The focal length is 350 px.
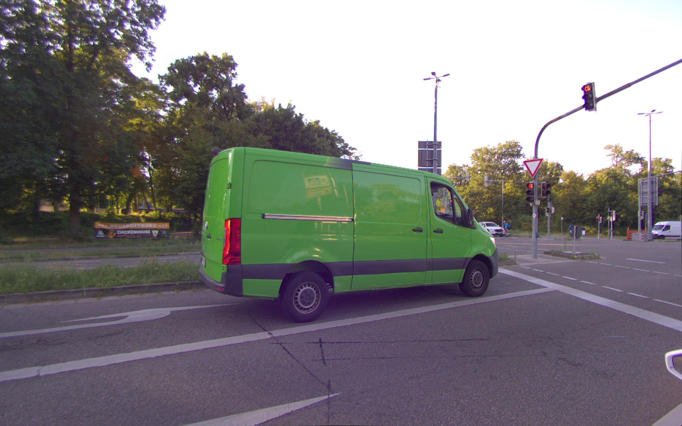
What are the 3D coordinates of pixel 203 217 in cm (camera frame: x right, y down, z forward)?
(-205, 2, 512)

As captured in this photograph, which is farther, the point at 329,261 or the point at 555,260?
the point at 555,260

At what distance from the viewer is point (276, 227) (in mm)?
4724

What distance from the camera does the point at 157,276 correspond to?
6.89 meters

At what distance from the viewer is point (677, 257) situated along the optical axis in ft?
46.0

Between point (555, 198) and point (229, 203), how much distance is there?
255ft

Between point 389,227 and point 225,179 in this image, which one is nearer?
point 225,179

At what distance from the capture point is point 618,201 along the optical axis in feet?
185

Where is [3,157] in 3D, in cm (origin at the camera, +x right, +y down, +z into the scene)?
(-1531, -251, 1574)

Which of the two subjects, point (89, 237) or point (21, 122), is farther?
point (89, 237)

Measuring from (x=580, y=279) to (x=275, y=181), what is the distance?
8.06m

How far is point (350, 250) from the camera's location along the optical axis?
5.29 meters

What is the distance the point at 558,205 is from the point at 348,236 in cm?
7239

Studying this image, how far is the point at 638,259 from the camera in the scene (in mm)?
13530

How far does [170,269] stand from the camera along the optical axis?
7210 mm

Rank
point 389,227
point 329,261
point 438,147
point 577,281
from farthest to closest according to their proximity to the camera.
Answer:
1. point 438,147
2. point 577,281
3. point 389,227
4. point 329,261

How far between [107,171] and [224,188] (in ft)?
62.9

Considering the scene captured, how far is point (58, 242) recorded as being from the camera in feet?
58.1

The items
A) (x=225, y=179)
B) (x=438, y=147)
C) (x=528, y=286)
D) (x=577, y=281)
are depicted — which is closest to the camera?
(x=225, y=179)

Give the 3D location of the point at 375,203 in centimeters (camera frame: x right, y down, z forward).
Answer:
(52, -18, 562)

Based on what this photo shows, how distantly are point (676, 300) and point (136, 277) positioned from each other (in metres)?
10.3

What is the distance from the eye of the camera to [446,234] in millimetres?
6404

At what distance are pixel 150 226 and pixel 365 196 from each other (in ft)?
69.4
